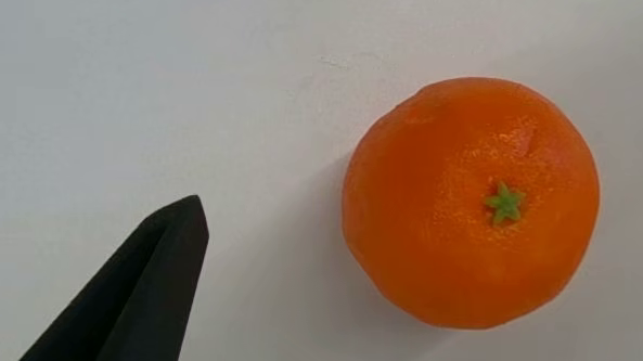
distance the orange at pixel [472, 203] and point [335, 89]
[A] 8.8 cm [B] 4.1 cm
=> A
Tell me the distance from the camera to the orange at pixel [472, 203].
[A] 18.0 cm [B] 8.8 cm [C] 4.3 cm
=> A
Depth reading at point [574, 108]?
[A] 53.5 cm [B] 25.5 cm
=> B
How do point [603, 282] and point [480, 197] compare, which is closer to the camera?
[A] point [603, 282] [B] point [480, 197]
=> B
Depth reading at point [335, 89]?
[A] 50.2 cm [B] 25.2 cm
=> B
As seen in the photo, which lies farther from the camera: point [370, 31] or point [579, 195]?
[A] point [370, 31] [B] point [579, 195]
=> A
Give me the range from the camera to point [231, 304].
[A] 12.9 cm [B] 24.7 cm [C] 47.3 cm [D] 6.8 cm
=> B
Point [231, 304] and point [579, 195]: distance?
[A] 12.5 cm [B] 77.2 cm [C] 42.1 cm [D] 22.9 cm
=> A
